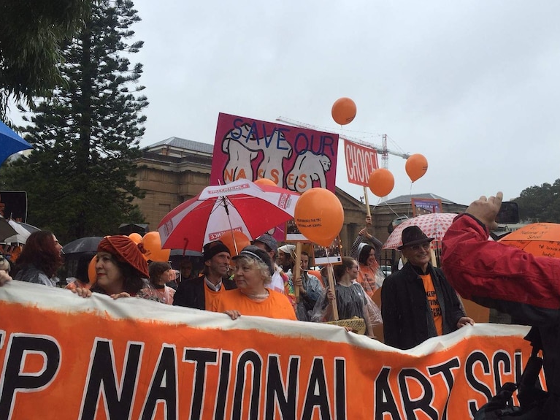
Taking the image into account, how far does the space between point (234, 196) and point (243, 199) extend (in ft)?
0.39

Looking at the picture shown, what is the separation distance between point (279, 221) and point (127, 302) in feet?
9.51

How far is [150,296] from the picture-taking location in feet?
12.6

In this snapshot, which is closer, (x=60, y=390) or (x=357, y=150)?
(x=60, y=390)

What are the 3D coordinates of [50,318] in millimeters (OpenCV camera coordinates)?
(-1146, 538, 2687)

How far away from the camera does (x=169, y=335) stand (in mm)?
2946

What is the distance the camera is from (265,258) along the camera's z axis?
3774 millimetres

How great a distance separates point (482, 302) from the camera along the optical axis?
6.30 ft

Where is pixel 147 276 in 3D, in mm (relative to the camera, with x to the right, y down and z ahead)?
(-841, 423, 3445)

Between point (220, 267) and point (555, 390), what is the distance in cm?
296

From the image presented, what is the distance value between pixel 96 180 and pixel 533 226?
70.9 ft

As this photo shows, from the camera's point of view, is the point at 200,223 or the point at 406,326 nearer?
the point at 406,326

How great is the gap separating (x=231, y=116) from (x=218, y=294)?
3.23 meters

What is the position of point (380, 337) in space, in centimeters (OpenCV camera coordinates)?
(110, 141, 601)

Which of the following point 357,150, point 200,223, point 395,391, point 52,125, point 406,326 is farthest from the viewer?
point 52,125

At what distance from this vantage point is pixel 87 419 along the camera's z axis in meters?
2.59

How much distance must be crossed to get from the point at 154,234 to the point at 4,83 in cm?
286

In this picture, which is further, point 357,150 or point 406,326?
point 357,150

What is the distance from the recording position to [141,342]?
2.85 metres

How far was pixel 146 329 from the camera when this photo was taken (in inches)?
114

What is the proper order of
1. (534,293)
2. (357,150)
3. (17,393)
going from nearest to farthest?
1. (534,293)
2. (17,393)
3. (357,150)

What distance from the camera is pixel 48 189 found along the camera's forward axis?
73.2 feet

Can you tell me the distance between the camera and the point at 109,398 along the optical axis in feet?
8.75
